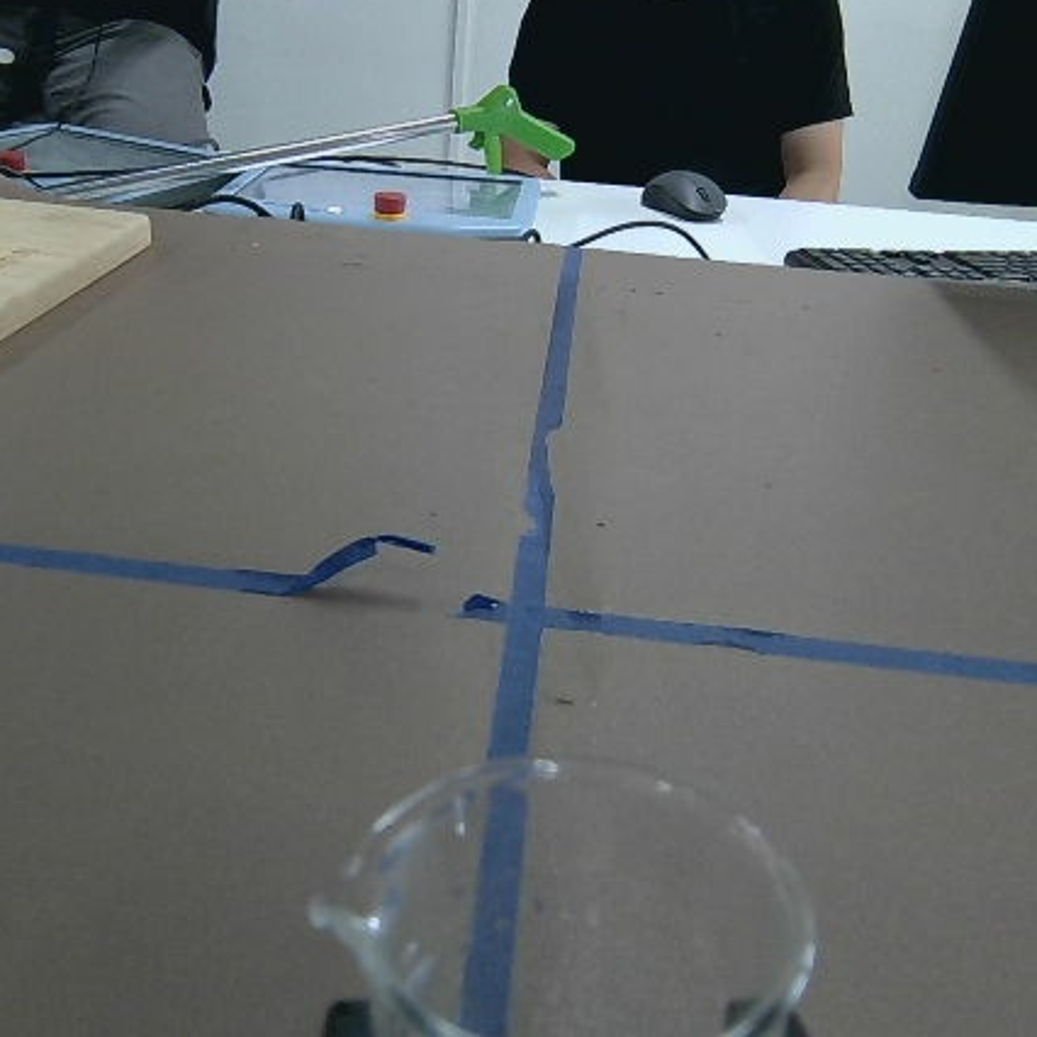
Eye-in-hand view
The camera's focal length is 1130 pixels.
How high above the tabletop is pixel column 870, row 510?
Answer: Measured up from the tabletop, pixel column 870, row 510 is at 0.0 cm.
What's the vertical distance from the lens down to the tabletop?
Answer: The lens's height over the tabletop is 18.0 cm.
